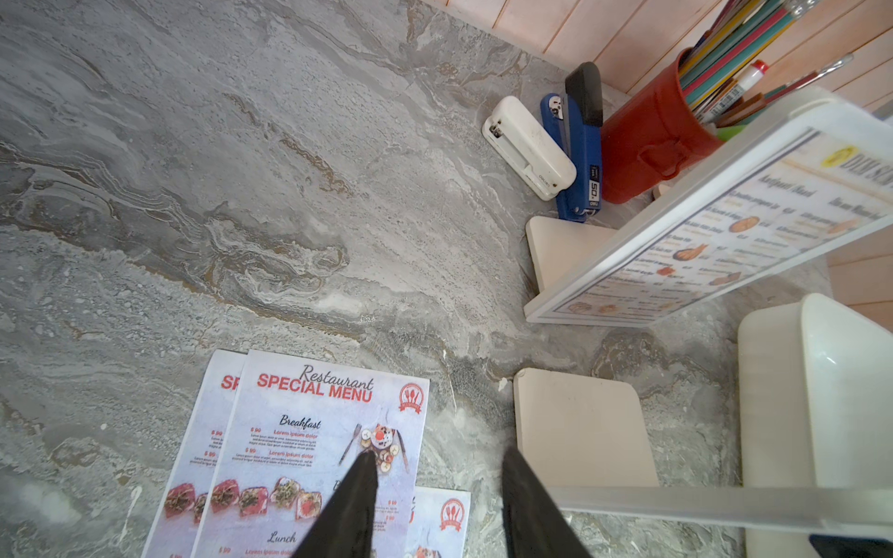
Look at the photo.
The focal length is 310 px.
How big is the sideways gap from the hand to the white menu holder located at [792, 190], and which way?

Right: 19.2 cm

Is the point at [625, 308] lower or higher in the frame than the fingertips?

Higher

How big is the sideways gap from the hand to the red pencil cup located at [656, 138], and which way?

Right: 20.5 cm

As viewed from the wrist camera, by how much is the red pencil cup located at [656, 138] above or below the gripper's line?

Up: 7.1 cm

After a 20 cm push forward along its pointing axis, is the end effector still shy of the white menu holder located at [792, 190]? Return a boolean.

False

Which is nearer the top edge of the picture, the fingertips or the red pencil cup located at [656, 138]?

The red pencil cup located at [656, 138]

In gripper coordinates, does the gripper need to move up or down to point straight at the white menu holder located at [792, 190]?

Up

